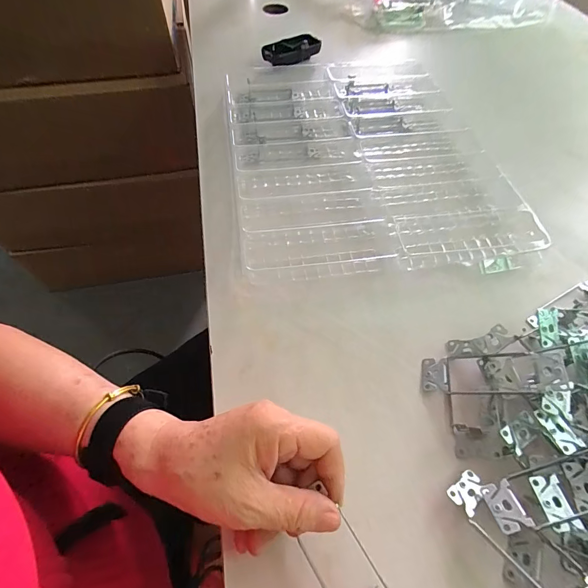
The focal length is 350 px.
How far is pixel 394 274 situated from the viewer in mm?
390

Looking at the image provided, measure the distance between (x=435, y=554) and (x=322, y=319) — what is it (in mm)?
204

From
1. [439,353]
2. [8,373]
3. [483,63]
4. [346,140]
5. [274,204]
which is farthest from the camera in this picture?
[483,63]

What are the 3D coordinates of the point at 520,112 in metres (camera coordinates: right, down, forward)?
(0.380, -0.304, 0.590)

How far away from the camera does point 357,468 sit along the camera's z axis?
0.279 metres

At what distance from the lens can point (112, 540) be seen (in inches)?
11.51

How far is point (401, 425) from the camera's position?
0.985 feet

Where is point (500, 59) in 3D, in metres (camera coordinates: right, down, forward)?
(0.455, -0.517, 0.773)

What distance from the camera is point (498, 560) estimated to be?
0.822 feet

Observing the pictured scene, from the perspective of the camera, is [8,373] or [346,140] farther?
[346,140]

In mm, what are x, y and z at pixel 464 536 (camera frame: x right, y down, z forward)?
(125, 177, 257)

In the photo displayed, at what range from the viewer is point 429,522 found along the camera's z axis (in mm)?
260

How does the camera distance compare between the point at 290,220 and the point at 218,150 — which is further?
the point at 218,150

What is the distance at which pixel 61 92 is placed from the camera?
77.5 cm

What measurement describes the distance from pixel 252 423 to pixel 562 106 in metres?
0.701

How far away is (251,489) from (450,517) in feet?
0.519

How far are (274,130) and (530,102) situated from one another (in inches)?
17.24

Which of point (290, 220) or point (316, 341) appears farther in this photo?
point (290, 220)

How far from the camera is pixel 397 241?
1.355ft

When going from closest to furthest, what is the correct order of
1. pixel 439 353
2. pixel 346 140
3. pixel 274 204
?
pixel 439 353, pixel 274 204, pixel 346 140

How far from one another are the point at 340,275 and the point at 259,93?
1.213 ft

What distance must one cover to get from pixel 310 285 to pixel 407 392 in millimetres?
143

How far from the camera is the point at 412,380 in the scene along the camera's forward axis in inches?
12.76
